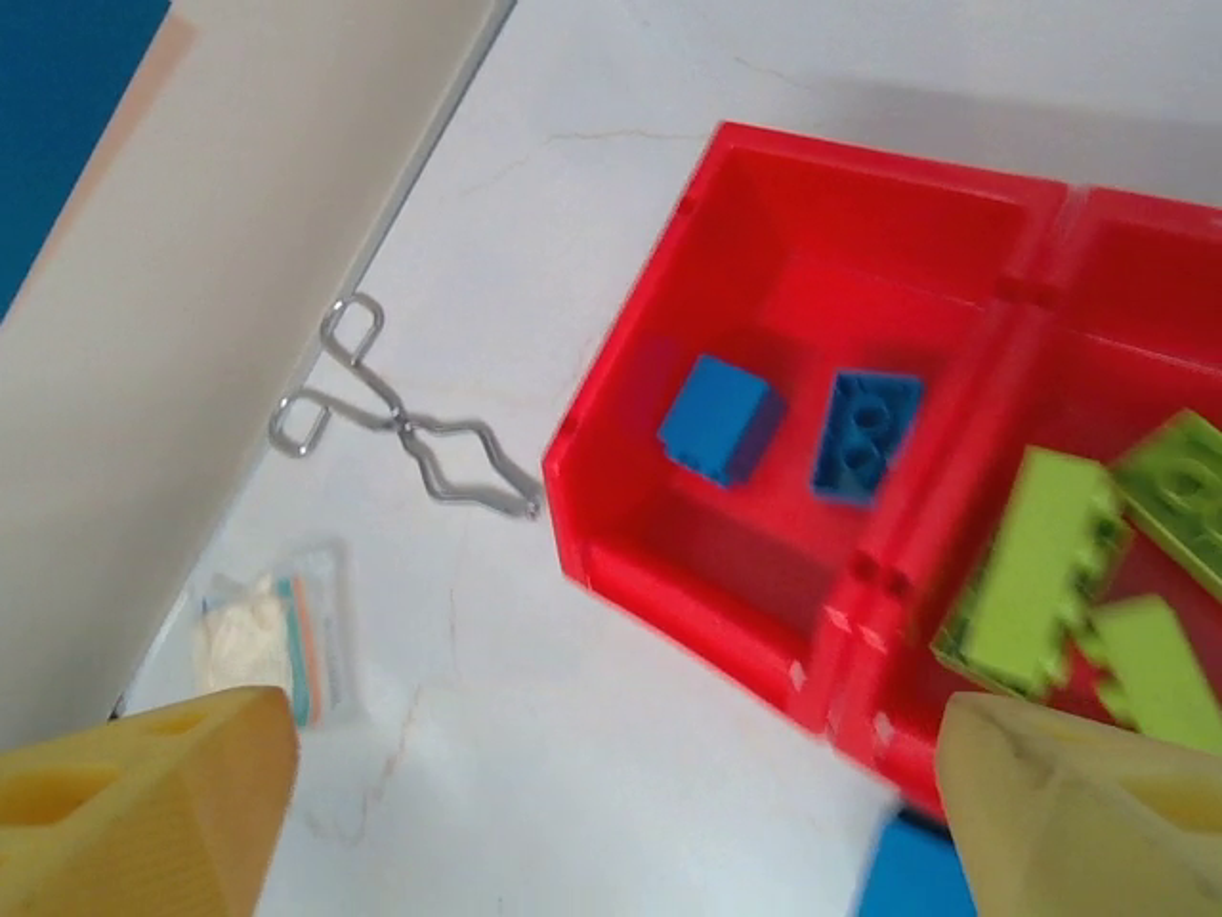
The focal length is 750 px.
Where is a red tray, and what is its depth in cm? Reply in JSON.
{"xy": [812, 258], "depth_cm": 32.4}
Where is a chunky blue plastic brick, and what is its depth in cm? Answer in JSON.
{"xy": [722, 419], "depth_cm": 29.1}
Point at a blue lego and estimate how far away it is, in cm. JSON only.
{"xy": [913, 879], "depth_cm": 22.7}
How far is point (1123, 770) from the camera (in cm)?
7.1
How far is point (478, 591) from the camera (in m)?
0.366
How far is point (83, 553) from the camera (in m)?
0.473
